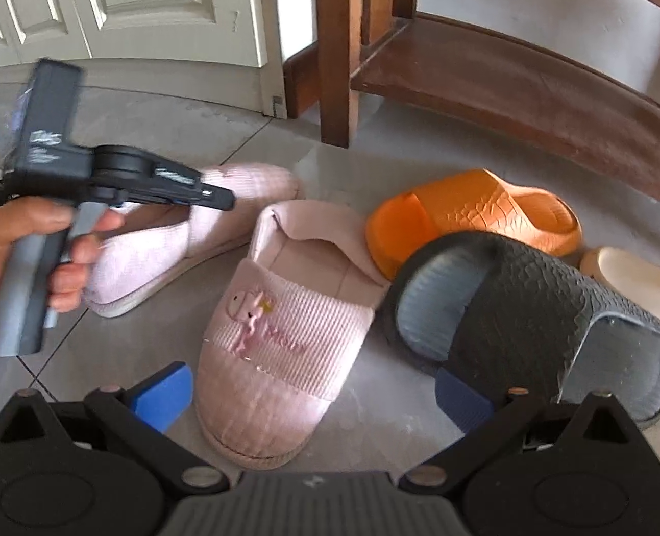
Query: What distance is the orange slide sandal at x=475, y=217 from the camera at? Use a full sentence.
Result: The camera's distance to the orange slide sandal at x=475, y=217 comes out to 27.7 cm.
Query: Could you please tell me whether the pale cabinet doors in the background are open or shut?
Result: Shut
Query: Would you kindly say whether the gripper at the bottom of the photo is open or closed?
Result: The gripper is open, with its blue-tipped fingers apart.
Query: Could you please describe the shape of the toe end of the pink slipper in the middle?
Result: Rounded
